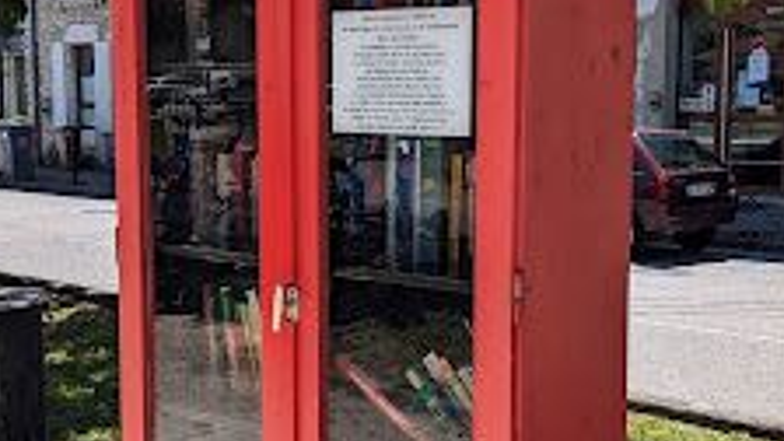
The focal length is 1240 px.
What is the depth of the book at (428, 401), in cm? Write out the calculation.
Edges: (409, 367), (456, 436)
Physical size ~ 21.7 cm
Size in pixels = sqrt((456 - 409)**2 + (436 - 367)**2) = 83 px
Depth = focal length * physical size / size in pixels = 1240 * 21.7 / 83 = 324.2 cm
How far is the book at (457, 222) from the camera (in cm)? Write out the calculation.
Edges: (456, 152), (456, 277)
Physical size ~ 32.1 cm
Size in pixels = 277 - 152 = 125 px
Depth = focal length * physical size / size in pixels = 1240 * 32.1 / 125 = 318.4 cm
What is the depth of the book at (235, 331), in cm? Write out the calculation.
Edges: (229, 287), (238, 385)
Physical size ~ 29.4 cm
Size in pixels = sqrt((238 - 229)**2 + (385 - 287)**2) = 98 px
Depth = focal length * physical size / size in pixels = 1240 * 29.4 / 98 = 372.0 cm
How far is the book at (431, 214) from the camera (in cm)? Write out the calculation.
Edges: (429, 138), (429, 274)
Physical size ~ 35.3 cm
Size in pixels = 274 - 138 = 136 px
Depth = focal length * physical size / size in pixels = 1240 * 35.3 / 136 = 321.9 cm
